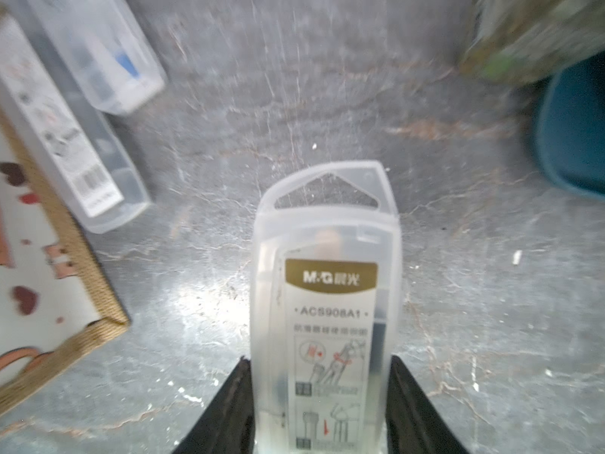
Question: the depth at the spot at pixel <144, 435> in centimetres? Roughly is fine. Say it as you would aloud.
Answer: twenty-one centimetres

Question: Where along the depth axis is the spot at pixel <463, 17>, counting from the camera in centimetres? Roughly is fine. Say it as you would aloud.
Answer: thirteen centimetres

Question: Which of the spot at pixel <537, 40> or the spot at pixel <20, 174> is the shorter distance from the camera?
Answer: the spot at pixel <537, 40>

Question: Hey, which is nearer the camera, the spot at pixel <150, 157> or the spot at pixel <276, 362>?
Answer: the spot at pixel <276, 362>

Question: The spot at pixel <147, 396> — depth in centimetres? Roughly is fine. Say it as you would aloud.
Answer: twenty centimetres

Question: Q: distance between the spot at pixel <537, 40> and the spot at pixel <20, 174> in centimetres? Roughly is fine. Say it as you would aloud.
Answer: twenty-nine centimetres

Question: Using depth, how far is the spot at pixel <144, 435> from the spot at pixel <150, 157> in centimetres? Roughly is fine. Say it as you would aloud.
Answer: twenty centimetres

